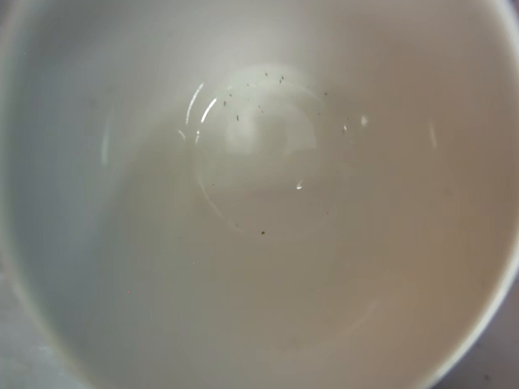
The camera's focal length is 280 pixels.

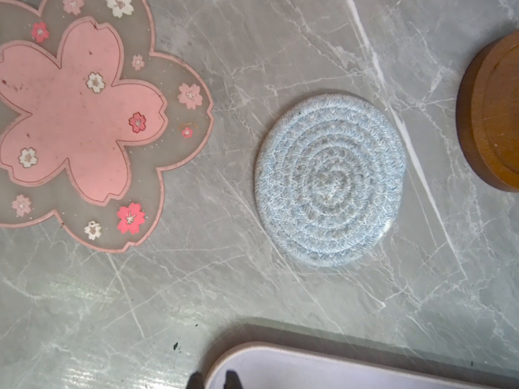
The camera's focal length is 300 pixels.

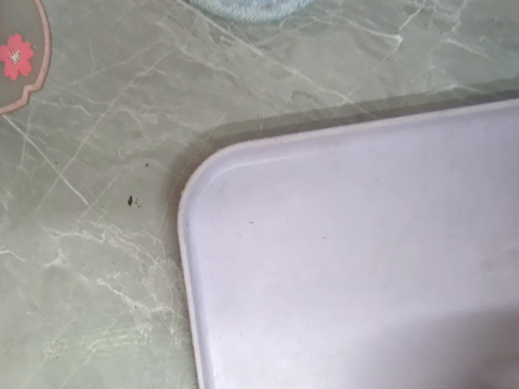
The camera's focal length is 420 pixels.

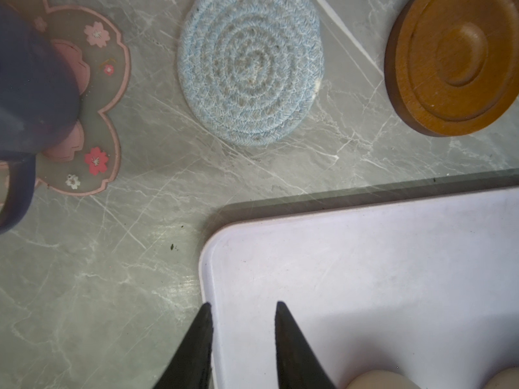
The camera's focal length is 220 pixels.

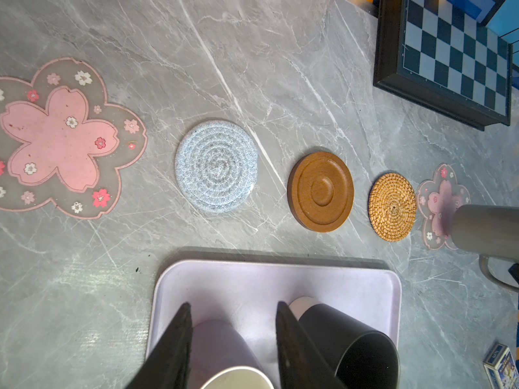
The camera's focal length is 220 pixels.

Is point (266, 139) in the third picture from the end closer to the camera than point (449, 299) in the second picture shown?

Yes

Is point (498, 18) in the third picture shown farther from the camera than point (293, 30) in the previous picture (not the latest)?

Yes

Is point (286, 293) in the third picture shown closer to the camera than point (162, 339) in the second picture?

No

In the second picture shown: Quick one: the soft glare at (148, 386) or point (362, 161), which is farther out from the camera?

point (362, 161)

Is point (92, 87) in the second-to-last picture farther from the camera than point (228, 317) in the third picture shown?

No

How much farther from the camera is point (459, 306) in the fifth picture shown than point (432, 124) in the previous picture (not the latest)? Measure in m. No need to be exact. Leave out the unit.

0.30

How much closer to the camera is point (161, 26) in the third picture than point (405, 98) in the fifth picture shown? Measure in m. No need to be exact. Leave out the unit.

0.21

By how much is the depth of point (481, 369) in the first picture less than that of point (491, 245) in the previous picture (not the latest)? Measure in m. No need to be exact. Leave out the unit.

0.15

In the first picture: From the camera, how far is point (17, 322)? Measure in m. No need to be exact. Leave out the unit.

0.15

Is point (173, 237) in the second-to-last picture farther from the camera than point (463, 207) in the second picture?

No

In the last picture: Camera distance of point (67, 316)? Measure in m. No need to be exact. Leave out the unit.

0.20

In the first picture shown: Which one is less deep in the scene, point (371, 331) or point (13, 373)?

point (371, 331)

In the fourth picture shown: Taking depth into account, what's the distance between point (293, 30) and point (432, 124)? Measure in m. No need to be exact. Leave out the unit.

0.12

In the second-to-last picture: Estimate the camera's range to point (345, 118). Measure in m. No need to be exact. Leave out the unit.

0.18

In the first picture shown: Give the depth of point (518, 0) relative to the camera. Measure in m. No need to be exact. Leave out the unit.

0.11

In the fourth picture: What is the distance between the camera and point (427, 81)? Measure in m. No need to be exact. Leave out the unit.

0.17

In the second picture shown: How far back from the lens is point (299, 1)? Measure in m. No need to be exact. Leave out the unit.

0.21

